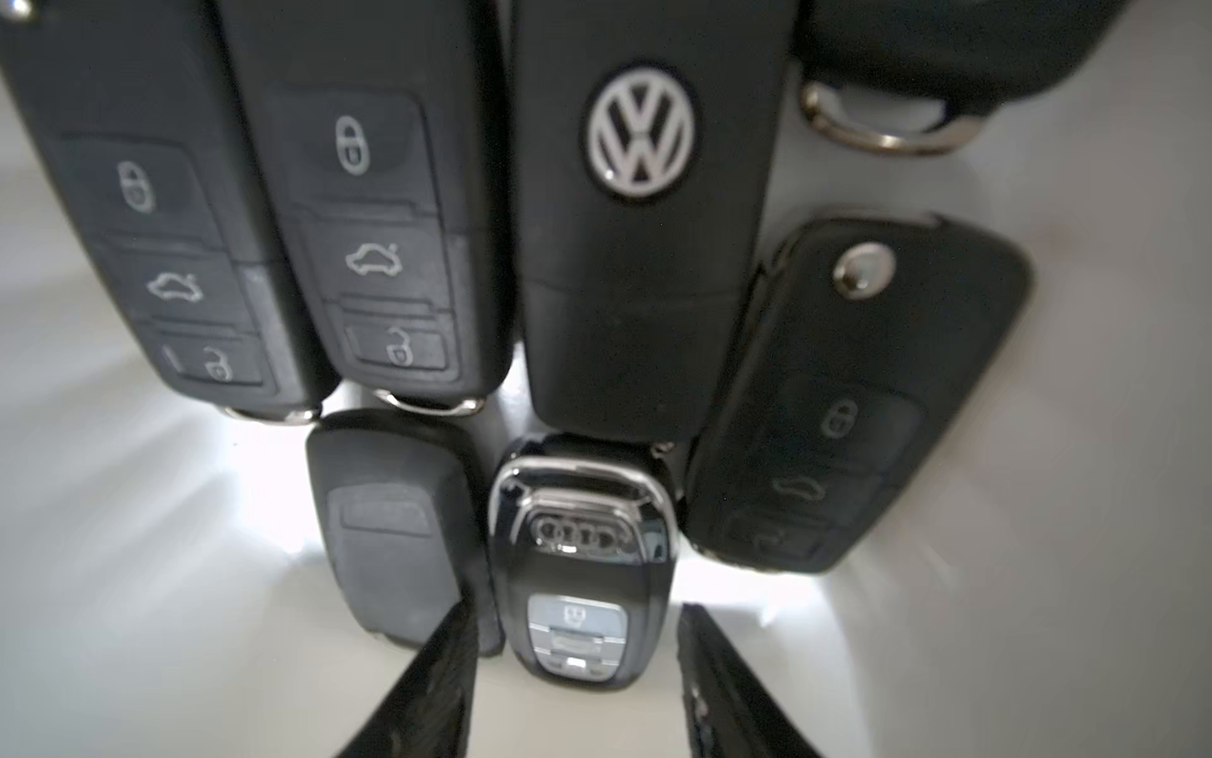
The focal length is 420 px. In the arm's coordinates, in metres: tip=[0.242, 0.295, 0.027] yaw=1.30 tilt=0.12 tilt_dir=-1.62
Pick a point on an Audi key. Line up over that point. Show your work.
Audi key: at (583, 559)
Where the gripper would land: (585, 621)
Offset right in the picture ≈ -0.001 m
Offset up in the picture ≈ 0.021 m
Picture right, in the arm's axes = (cos(yaw), sin(yaw)) = (cos(1.30), sin(1.30)) = (0.267, 0.964)
Picture up, in the arm's axes = (-sin(yaw), cos(yaw)) = (-0.964, 0.267)
Move = offset right × picture right + offset up × picture up = -0.001 × (0.267, 0.964) + 0.021 × (-0.964, 0.267) = (-0.021, 0.005) m
Goal = tip + move = (0.242, 0.295) + (-0.021, 0.005) = (0.221, 0.300) m
Length of the move = √((-0.021)² + 0.005²) = 0.022 m
Already lined up (within 0.02 m)? 0.022 ≥ 0.02, so no
